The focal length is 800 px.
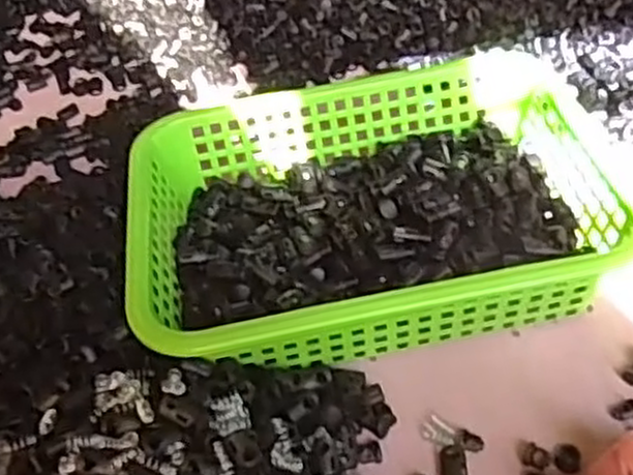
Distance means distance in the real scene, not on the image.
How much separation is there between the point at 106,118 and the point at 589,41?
0.434 meters

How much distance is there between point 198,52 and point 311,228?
311 mm

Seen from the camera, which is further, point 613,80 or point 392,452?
point 613,80

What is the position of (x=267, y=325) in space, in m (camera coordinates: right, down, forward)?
(-0.029, 0.050, 0.467)

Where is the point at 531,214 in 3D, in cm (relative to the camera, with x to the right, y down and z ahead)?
(14.0, -1.6, 52.4)

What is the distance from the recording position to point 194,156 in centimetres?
58.7

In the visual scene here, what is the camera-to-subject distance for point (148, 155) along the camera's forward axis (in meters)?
0.549

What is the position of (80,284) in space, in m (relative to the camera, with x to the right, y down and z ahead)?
(-0.152, 0.029, 0.515)

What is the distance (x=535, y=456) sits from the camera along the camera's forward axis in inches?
17.22

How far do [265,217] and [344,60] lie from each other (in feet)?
0.788

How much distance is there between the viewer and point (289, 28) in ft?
2.472

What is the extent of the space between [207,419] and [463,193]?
232 mm

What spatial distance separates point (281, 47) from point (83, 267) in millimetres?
314

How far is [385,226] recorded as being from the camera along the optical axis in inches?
20.49

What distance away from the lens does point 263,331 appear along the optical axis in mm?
466

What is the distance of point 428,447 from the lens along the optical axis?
0.452 meters

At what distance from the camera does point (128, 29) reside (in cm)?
80.6

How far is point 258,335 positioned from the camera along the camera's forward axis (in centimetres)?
46.5

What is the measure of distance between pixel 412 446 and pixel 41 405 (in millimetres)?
204
